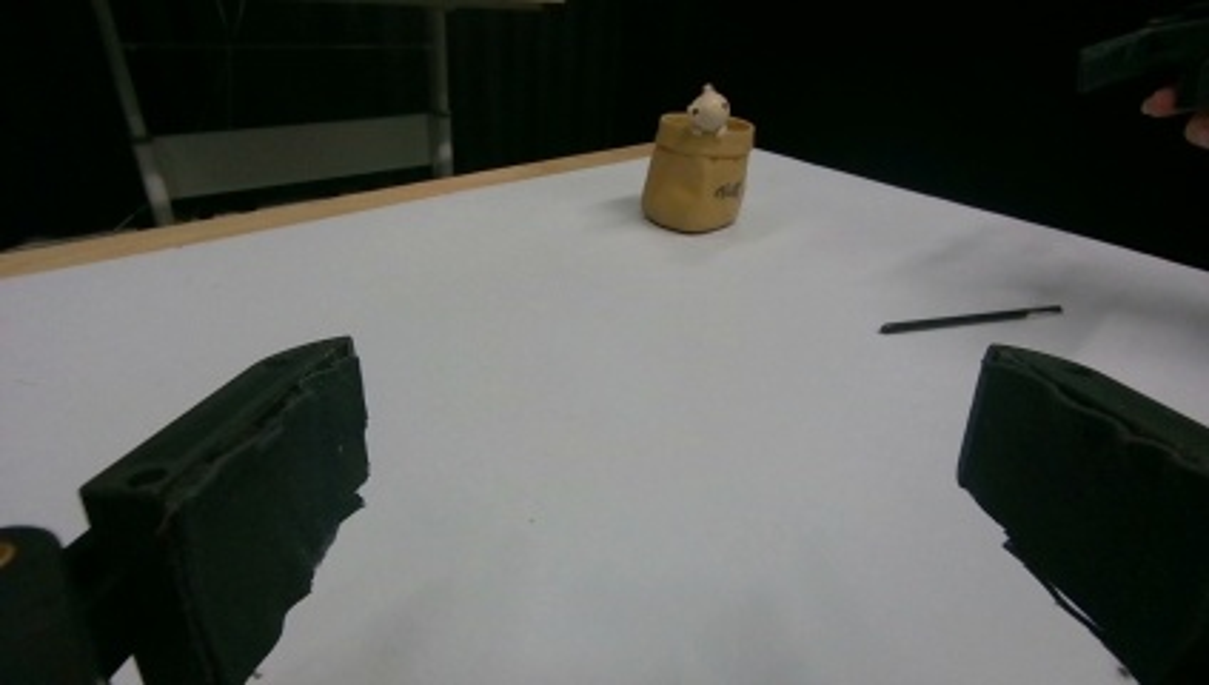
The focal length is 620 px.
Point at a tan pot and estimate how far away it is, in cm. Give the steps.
Location: (694, 189)
Edge pixels: (687, 232), (702, 136)
Apparent size = sqrt((702 - 687)^2 + (232 - 136)^2) = 97 px
Actual size: about 7.1 cm
Distance from the camera = focal length * actual size / apparent size = 620 * 7.1 / 97 = 45.4 cm
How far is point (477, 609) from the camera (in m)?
0.188
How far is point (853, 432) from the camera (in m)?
0.281
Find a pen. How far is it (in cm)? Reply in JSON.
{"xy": [922, 323], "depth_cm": 37.9}
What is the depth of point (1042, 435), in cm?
7.7
